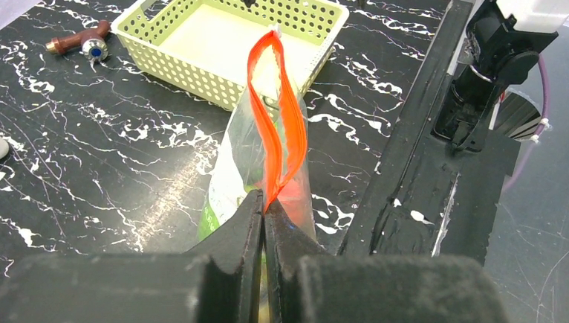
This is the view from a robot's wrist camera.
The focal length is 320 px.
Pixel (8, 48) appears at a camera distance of 21 inches.
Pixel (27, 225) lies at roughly 15 inches from the camera.
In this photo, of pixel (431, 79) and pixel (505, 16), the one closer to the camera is pixel (505, 16).
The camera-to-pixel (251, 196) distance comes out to 5 inches.
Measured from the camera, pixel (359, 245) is 16 inches away.
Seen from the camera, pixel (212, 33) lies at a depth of 22 inches.
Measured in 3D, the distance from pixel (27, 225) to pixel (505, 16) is 25 inches.
